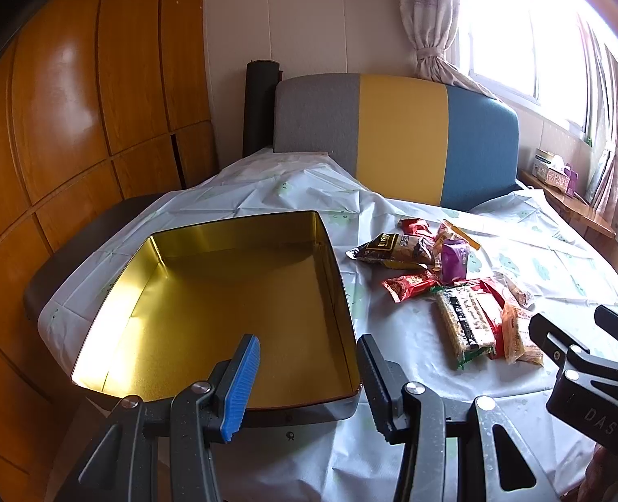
**Question:** Depth to point (99, 318), please. Answer in a sentence.
**Answer:** Its depth is about 204mm.

**Question:** Depth to point (198, 160), please. Answer in a sentence.
**Answer:** Its depth is about 1240mm.

**Question:** Depth to point (270, 289), please. Answer in a sentence.
**Answer:** Its depth is about 300mm.

**Question:** Depth to point (169, 199), please. Answer in a sentence.
**Answer:** Its depth is about 604mm.

**Question:** Depth to point (203, 178), please. Answer in a sentence.
**Answer:** Its depth is about 1319mm.

**Question:** Depth to point (392, 345), please. Answer in a sentence.
**Answer:** Its depth is about 228mm.

**Question:** What's the z-distance of point (340, 282) from the camera? Answer in a sentence.
**Answer:** Its depth is about 229mm.

